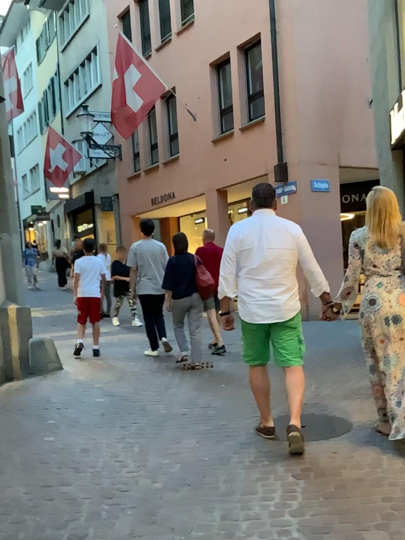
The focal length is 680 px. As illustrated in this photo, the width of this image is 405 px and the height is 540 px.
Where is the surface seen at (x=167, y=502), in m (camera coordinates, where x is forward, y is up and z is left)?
(3.63, -1.26, 0.19)

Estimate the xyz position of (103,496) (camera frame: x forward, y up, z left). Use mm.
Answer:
(3785, -1274, 558)

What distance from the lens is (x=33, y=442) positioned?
492 cm

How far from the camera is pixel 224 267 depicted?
182 inches

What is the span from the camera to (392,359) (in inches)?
167

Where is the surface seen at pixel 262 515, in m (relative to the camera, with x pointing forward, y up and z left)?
(3.35, -1.24, -0.30)

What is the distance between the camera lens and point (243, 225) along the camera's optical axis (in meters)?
4.58

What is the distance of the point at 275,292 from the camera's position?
4.43 meters

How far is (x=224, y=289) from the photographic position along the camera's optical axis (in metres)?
4.62

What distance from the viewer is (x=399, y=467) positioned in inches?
152

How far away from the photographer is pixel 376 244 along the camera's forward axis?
4374 millimetres

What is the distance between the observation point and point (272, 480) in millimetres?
3854
